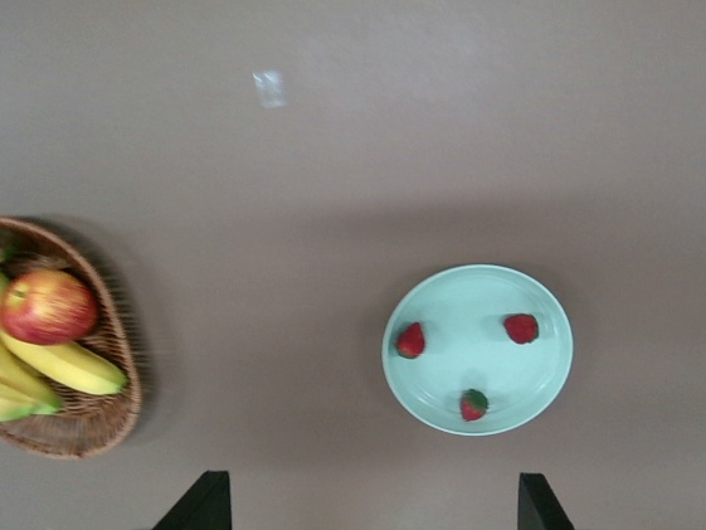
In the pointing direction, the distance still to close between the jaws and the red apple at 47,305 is 29 centimetres.
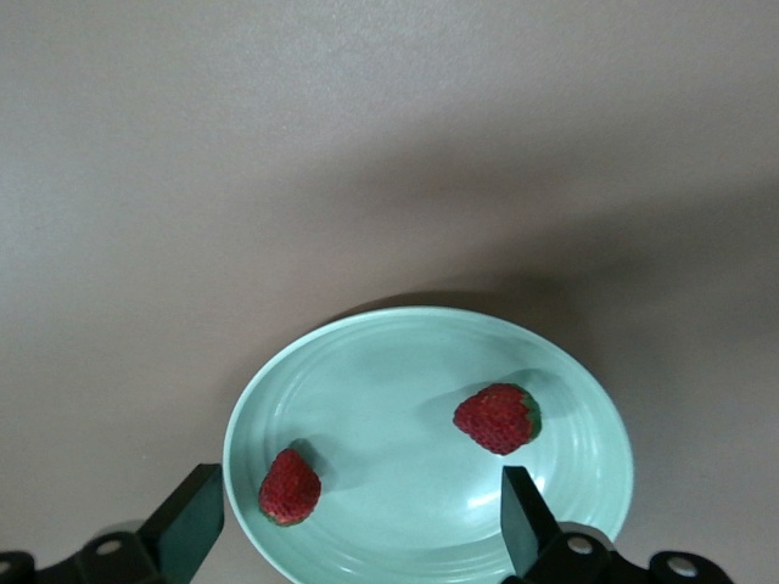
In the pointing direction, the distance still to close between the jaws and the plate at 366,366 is 7 centimetres.
